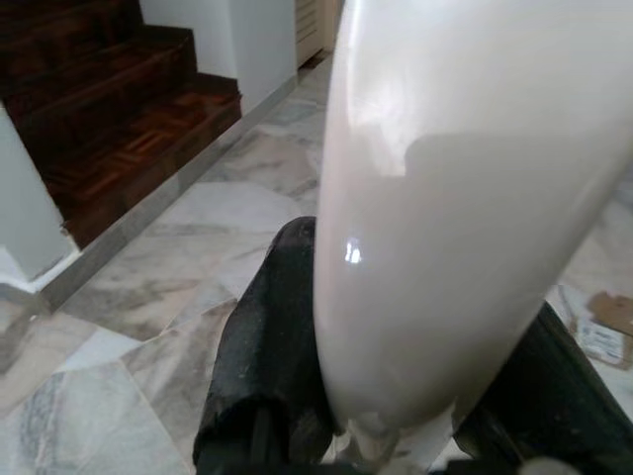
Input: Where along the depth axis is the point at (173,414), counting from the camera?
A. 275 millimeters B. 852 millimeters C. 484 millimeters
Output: B.
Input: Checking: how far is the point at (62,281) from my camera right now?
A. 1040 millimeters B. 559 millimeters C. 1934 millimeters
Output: A.
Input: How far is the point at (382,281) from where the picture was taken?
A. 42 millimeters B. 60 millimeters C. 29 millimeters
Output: B.
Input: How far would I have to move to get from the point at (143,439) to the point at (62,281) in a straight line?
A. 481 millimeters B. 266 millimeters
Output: A.
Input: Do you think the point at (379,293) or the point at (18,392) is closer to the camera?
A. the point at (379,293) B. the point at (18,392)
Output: A.
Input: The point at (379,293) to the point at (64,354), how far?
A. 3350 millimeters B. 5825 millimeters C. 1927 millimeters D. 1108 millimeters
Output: D.
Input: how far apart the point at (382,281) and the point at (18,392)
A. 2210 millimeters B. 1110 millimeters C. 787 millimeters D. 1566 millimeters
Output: B.
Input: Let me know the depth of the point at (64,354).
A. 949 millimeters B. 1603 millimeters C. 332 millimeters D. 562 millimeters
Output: A.
